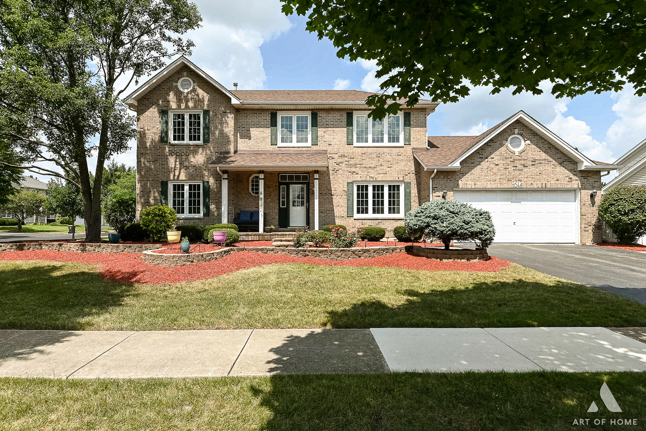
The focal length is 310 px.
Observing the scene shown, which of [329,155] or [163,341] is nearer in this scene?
[163,341]

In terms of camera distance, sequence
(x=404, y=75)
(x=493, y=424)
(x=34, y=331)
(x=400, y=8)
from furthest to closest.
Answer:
1. (x=34, y=331)
2. (x=404, y=75)
3. (x=400, y=8)
4. (x=493, y=424)

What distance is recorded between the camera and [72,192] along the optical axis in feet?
88.8

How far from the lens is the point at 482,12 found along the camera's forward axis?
12.0 ft

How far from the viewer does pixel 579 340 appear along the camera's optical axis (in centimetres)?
450

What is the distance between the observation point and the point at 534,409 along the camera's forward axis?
2.87 meters

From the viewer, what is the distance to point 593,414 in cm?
281

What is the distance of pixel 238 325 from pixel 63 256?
32.1 feet

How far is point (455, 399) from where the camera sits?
3.01 m

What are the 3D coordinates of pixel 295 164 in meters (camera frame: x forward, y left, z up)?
(14.41, 1.31, 2.40)

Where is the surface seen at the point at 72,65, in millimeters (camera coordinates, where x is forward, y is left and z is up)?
(13172, 10791, 6464)

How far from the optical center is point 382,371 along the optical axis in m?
3.55

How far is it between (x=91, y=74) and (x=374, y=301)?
15.6 m

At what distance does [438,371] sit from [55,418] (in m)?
3.85

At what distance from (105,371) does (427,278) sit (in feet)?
23.3

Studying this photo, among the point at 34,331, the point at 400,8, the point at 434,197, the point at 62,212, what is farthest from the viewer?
the point at 62,212

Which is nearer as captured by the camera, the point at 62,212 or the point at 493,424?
the point at 493,424

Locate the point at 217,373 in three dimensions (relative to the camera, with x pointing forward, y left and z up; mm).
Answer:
(3492, 1199, -1805)

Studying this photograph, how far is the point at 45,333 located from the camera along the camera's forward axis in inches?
191

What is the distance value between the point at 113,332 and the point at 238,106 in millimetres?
13465

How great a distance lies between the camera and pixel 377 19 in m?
3.34

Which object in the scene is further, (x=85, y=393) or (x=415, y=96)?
(x=415, y=96)

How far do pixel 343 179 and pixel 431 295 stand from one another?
390 inches
